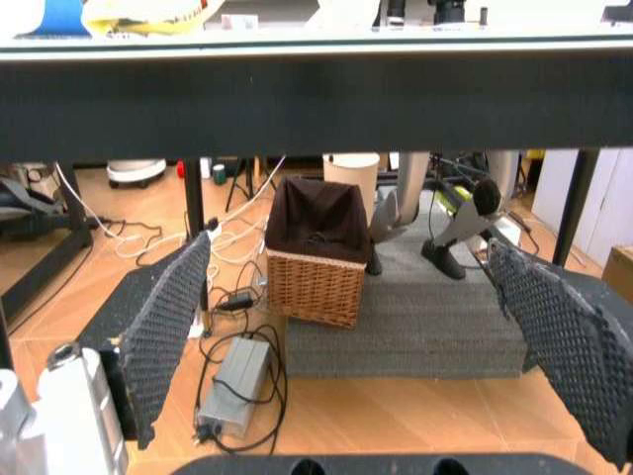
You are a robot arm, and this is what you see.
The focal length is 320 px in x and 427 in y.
The camera sees the wicker basket at [315, 289] at a depth of 39.0 inches.
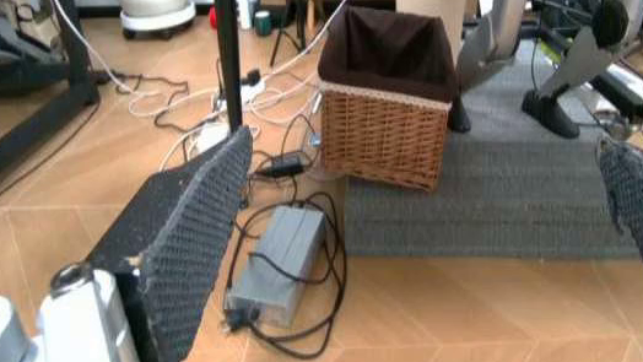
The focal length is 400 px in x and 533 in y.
The camera sees the wicker basket at [379, 135] at a depth of 36.9 inches.
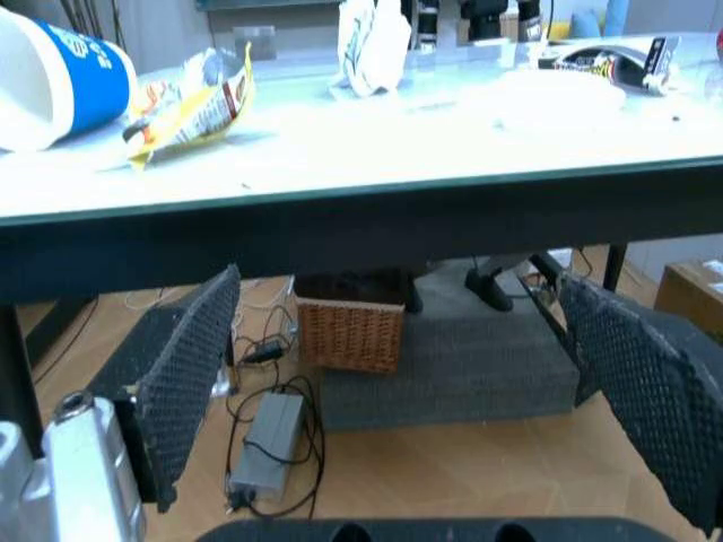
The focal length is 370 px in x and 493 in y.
The camera sees the yellow snack wrapper at [192, 113] at a depth of 9.7 inches.
